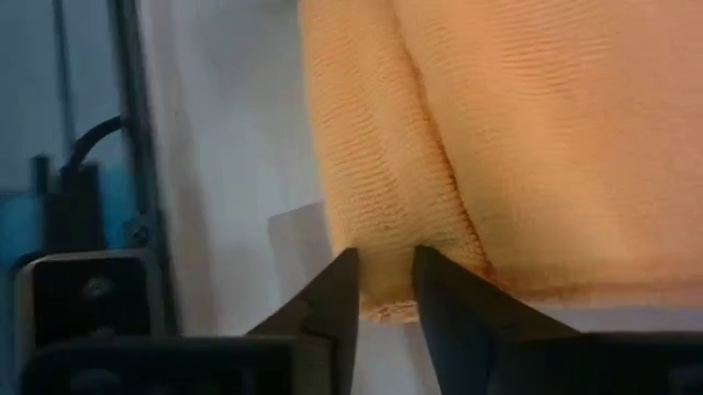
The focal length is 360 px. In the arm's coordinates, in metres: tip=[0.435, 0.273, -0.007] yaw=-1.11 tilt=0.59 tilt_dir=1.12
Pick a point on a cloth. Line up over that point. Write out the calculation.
Cloth: pixel (506, 111)
Where the gripper would land: (385, 259)
Offset right in the image ≈ 0.036 m
Offset up in the image ≈ 0.041 m
Image right, in the arm's axes = (cos(yaw), sin(yaw)) = (cos(-1.11), sin(-1.11)) = (0.445, -0.896)
Image up, in the arm's axes = (-sin(yaw), cos(yaw)) = (0.896, 0.445)
Move = offset right × image right + offset up × image up = 0.036 × (0.445, -0.896) + 0.041 × (0.896, 0.445) = (0.053, -0.014) m
Goal = tip + move = (0.435, 0.273) + (0.053, -0.014) = (0.488, 0.259) m
Distance to move = √(0.053² + (-0.014)²) = 0.055 m
Lined up before moving (within 0.02 m)? 0.055 ≥ 0.02, so no
